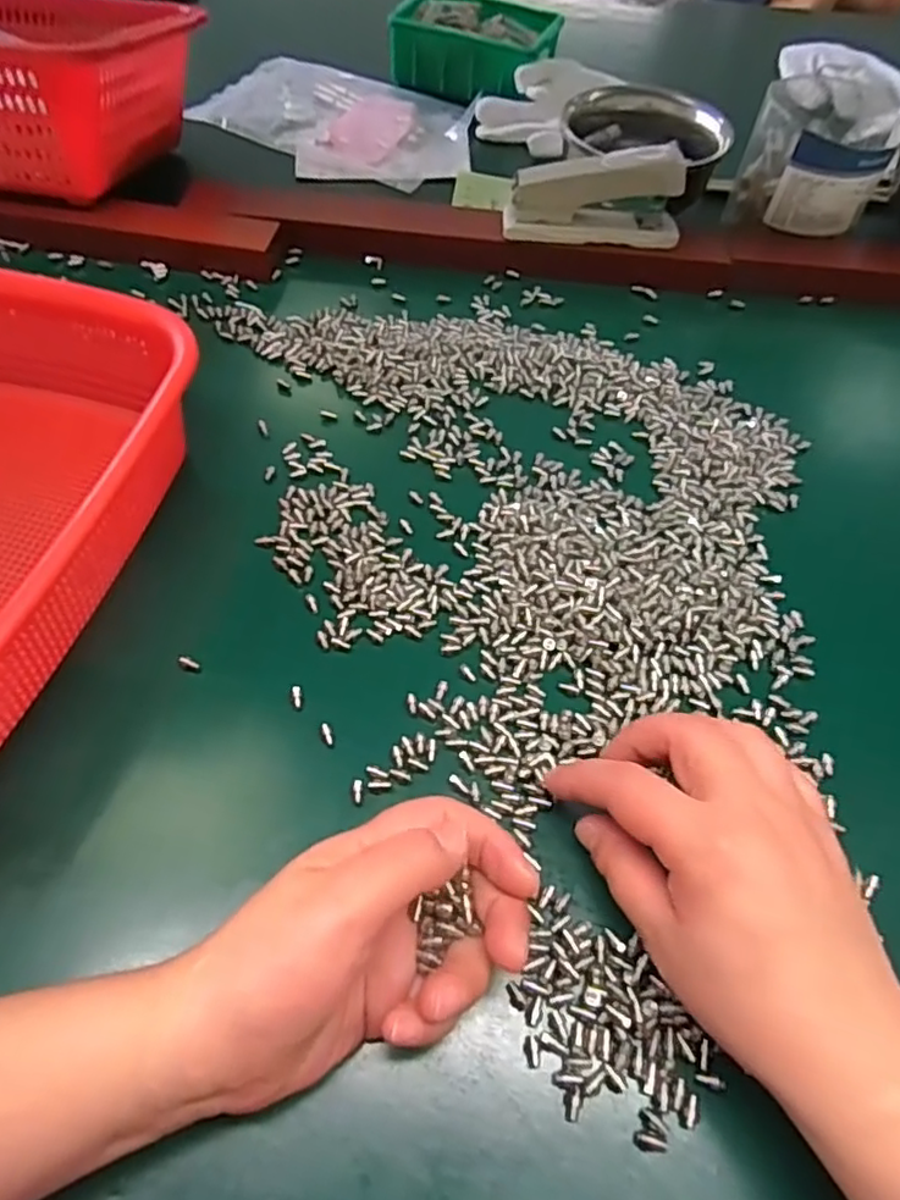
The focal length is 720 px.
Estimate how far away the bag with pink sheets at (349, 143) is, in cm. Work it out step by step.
Opposite edges: (209, 97), (467, 170)
True size ~ 24.1 cm
Apparent size = sqrt((467 - 209)**2 + (170 - 97)**2) = 268 px
Depth = focal length * true size / apparent size = 720 * 24.1 / 268 = 64.7 cm
